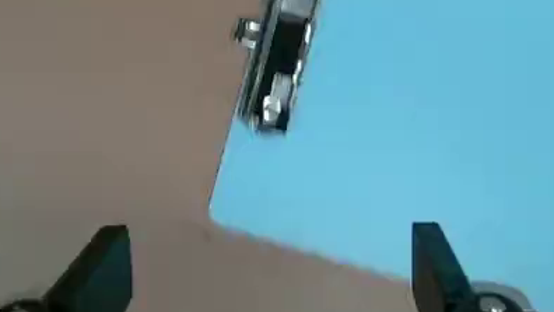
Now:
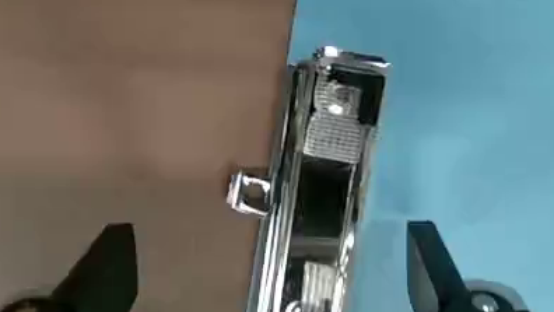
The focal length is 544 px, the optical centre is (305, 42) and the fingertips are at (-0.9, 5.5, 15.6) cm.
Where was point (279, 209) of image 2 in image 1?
[263, 39]
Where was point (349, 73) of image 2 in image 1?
out of view
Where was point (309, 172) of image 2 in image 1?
[282, 23]
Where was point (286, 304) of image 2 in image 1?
[261, 95]
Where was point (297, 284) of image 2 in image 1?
[267, 86]
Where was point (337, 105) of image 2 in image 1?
out of view
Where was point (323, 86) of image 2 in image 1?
out of view
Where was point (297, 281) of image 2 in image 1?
[265, 89]
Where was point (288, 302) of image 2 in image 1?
[263, 96]
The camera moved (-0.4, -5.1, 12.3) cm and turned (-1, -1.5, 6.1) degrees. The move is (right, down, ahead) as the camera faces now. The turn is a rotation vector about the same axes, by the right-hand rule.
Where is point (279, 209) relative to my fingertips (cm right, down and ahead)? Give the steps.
Same point in image 1: (263, 39)
Lens distortion: small
Corrected for the turn = (263, 39) rotated by (1, 1.5, -6.1) degrees = (277, 33)
Disparity in y = 33 - 209 = -176 px
Pixels from centre = 33 - 42 = -9 px
Depth = (focal length * move down - pixels from centre * move ahead) / disparity = (544 * (-5.1) - (-9) * 12.3) / (-176) = (-2774.4 - (-110.7)) / (-176) = -2663.7 / (-176) = 15.1 cm
Right of the camera = (x - centre x) * depth / focal length = (279 - 305) * 15.1 / 544 = -0.7 cm
Down from the camera = (y - centre y) * depth / focal length = (209 - 42) * 15.1 / 544 = 4.6 cm
Offset = (right, down, depth) - fingertips = (-0.7, 4.6, 15.1) - (-0.9, 5.5, 15.6) = (0.2, -0.9, -0.5) cm
Between the fingers? yes
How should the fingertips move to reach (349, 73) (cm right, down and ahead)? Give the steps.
Same point in image 1: out of view, so can't triangulate
Depth ~ 15.1 cm
Right of the camera = (x - centre x) * depth / focal length = (349 - 305) * 15.1 / 544 = 1.2 cm
Down from the camera = (y - centre y) * depth / focal length = (73 - 42) * 15.1 / 544 = 0.9 cm
Offset = (right, down, depth) - fingertips = (1.2, 0.9, 15.1) - (-0.9, 5.5, 15.6) = (2.1, -4.6, -0.5) cm
Between the fingers? no
